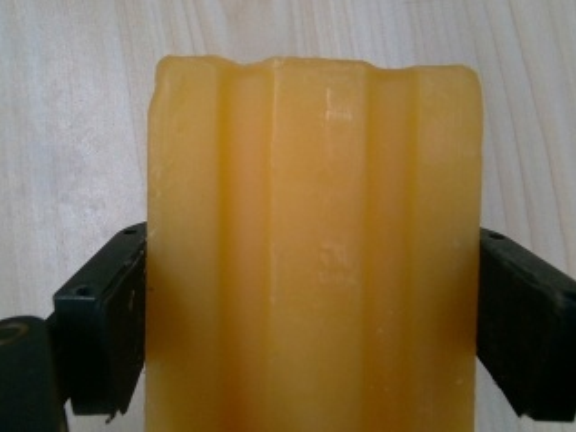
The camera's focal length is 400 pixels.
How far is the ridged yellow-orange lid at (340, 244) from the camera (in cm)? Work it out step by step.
Actual size ~ 6.5 cm
Edges: (148, 243), (477, 246)
Apparent size = sqrt((477 - 148)**2 + (246 - 243)**2) = 329 px
Depth = focal length * actual size / apparent size = 400 * 6.5 / 329 = 7.9 cm
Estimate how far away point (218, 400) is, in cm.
7.7
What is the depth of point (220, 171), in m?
0.077
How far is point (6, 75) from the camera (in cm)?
17.5
